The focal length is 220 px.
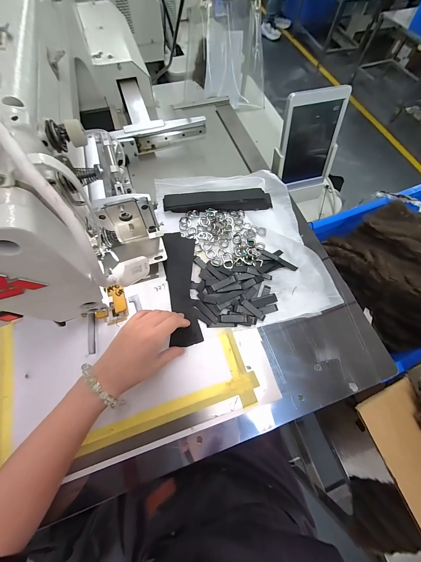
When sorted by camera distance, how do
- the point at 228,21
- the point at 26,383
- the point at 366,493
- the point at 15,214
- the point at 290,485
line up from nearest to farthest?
1. the point at 15,214
2. the point at 26,383
3. the point at 290,485
4. the point at 366,493
5. the point at 228,21

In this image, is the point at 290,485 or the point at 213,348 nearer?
the point at 213,348

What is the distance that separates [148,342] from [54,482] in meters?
0.167

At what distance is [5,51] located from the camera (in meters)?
0.206

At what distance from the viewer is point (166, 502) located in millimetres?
348

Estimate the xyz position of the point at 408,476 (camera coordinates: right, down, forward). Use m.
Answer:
(0.306, 0.302, 0.337)

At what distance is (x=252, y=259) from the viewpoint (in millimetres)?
411

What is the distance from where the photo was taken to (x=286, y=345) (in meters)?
0.360

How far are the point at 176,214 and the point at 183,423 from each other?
0.366 metres

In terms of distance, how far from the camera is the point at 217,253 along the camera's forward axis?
41.8 cm

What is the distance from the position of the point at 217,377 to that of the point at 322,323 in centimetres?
19.9

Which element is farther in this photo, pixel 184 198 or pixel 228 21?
pixel 228 21

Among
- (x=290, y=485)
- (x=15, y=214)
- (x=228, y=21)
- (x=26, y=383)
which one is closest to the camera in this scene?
(x=15, y=214)

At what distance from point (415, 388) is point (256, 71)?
0.965m

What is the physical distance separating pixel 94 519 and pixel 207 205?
1.244 metres

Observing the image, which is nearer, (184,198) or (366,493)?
(184,198)

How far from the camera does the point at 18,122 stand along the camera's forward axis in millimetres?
169

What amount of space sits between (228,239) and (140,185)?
9.27 inches

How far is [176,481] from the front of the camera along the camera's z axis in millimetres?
355

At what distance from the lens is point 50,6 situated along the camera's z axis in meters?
0.331

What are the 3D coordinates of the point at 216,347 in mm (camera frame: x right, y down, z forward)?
(10, 108, 354)

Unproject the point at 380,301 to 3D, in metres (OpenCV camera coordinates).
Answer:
(0.365, 0.044, 0.469)

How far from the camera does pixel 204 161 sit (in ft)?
1.712
